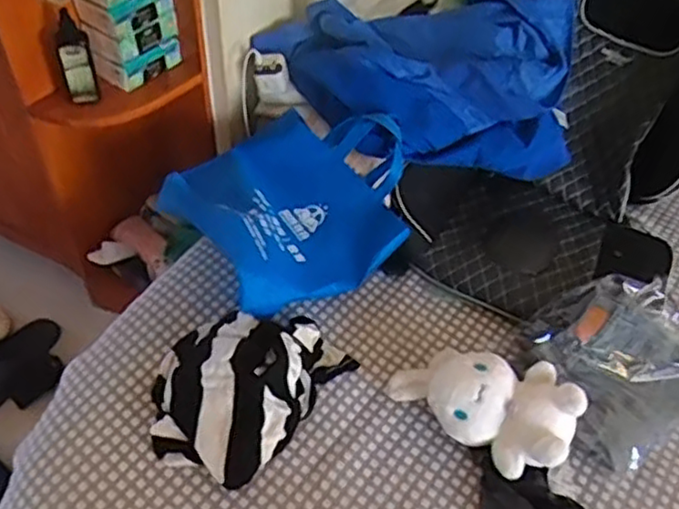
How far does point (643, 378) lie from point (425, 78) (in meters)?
0.75

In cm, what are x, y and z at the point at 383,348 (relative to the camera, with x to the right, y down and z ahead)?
(8.2, 17.6, 126.2)

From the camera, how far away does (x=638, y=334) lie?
1179 mm

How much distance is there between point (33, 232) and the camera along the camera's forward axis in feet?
5.83

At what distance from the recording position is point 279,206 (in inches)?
54.21

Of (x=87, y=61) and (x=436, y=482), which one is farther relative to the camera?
(x=87, y=61)

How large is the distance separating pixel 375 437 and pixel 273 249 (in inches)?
14.96

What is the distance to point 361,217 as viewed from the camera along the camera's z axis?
137.8cm

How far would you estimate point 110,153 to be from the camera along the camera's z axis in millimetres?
1609

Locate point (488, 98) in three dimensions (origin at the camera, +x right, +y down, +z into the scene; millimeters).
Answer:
(317, -332, 1447)

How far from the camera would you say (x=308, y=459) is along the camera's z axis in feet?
3.61

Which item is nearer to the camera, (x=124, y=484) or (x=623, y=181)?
(x=124, y=484)

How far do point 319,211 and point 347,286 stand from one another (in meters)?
0.18

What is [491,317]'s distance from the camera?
1.28 m

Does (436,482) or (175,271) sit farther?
(175,271)

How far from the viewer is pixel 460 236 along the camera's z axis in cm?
137.2

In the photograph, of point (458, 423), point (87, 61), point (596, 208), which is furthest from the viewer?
point (596, 208)

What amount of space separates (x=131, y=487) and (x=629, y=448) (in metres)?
0.80

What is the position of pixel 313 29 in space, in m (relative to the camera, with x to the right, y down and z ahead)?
(-0.056, -0.500, 1.535)

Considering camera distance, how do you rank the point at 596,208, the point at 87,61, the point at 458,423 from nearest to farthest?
the point at 458,423 < the point at 87,61 < the point at 596,208

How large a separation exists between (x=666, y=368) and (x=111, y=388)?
95.8 cm

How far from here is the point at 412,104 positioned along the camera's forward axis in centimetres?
143.3

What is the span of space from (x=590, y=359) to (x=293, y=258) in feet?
1.84
